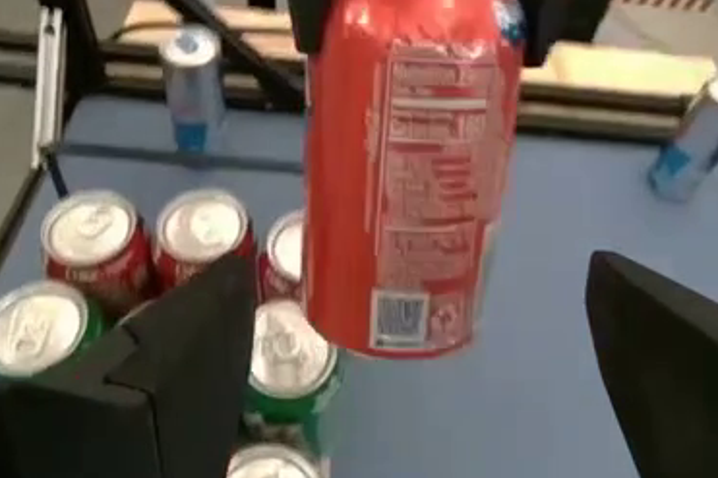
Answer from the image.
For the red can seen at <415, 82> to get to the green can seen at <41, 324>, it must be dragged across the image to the left.
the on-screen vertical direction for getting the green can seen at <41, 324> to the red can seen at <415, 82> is up
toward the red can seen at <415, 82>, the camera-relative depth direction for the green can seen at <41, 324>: closer
